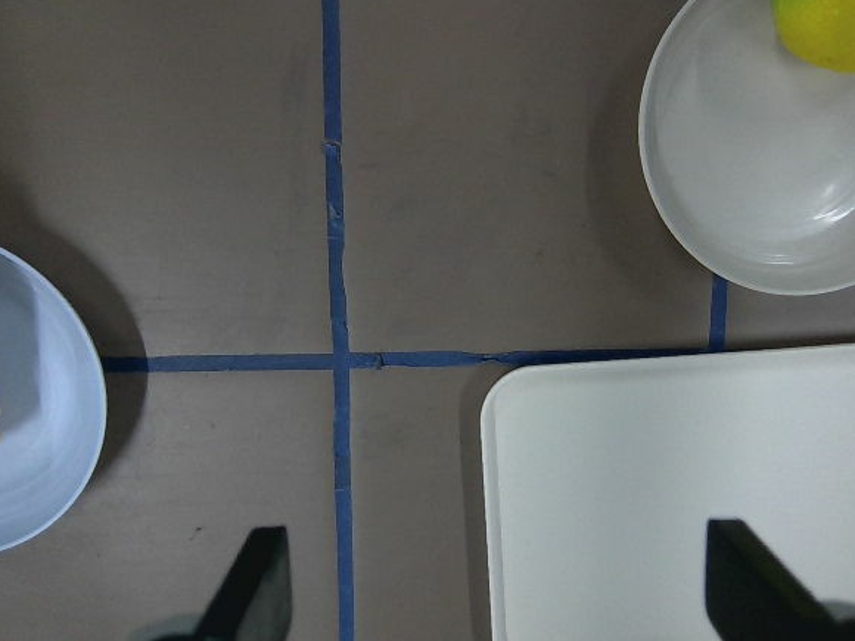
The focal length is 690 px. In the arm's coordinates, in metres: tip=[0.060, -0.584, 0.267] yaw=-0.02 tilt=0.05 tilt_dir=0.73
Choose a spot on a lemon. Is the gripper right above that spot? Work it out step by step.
Lemon: pixel (849, 3)
Where the gripper would land: (447, 349)
Offset right in the image ≈ 0.208 m
Offset up in the image ≈ 0.186 m
Image right, in the arm's axes = (cos(yaw), sin(yaw)) = (cos(-0.02), sin(-0.02)) = (1.000, -0.020)
Image up, in the arm's axes = (-sin(yaw), cos(yaw)) = (0.020, 1.000)
Move = offset right × image right + offset up × image up = 0.208 × (1.000, -0.020) + 0.186 × (0.020, 1.000) = (0.212, 0.182) m
Goal = tip + move = (0.060, -0.584) + (0.212, 0.182) = (0.272, -0.402) m
Length of the move = √(0.212² + 0.182²) = 0.279 m
Lined up (within 0.02 m)? 0.279 ≥ 0.02, so no
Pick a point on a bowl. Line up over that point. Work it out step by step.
Bowl: pixel (762, 159)
Where the gripper would land: (447, 349)
Offset right in the image ≈ 0.194 m
Offset up in the image ≈ 0.113 m
Image right, in the arm's axes = (cos(yaw), sin(yaw)) = (cos(-0.02), sin(-0.02)) = (1.000, -0.020)
Image up, in the arm's axes = (-sin(yaw), cos(yaw)) = (0.020, 1.000)
Move = offset right × image right + offset up × image up = 0.194 × (1.000, -0.020) + 0.113 × (0.020, 1.000) = (0.196, 0.109) m
Goal = tip + move = (0.060, -0.584) + (0.196, 0.109) = (0.256, -0.475) m
Length of the move = √(0.196² + 0.109²) = 0.224 m
Lined up before the move (within 0.02 m)? 0.224 ≥ 0.02, so no
